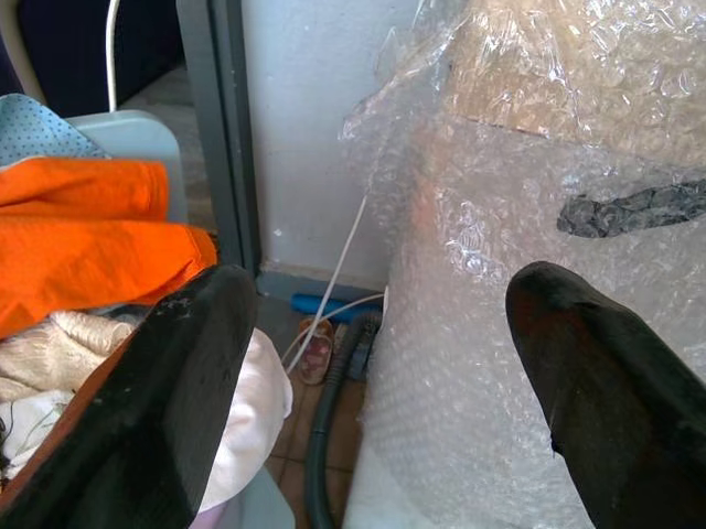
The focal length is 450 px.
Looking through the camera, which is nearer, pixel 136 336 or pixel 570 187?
pixel 136 336

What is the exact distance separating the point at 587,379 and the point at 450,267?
138 mm

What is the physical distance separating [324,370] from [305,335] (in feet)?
0.31

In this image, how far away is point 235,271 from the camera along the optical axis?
0.10 meters

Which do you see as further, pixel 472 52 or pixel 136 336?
pixel 472 52

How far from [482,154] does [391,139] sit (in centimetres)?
4.2

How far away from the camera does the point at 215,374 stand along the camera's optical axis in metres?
0.08

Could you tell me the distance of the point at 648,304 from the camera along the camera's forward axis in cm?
18.3

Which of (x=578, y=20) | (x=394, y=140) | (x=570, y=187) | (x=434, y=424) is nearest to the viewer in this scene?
(x=578, y=20)

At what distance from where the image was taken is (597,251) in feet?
0.58

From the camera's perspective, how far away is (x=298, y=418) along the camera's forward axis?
0.89 metres

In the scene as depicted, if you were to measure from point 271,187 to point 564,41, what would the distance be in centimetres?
77.6

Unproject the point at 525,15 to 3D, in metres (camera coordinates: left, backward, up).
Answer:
(-0.055, -0.149, 0.083)

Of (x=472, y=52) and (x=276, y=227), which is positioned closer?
(x=472, y=52)

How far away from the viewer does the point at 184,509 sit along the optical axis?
0.07 m

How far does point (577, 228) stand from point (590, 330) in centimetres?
11.7

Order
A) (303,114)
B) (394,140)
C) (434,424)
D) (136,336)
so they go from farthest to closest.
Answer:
(303,114) → (434,424) → (394,140) → (136,336)

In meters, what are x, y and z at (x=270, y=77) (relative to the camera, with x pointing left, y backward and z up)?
(0.147, -0.744, 0.309)

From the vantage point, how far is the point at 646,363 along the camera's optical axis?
0.206ft

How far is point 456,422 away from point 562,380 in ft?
0.64

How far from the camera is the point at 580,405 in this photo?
0.07 metres

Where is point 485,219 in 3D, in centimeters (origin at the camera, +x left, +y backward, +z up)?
(-5.3, -18.7, 1.8)

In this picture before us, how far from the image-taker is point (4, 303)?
266 millimetres
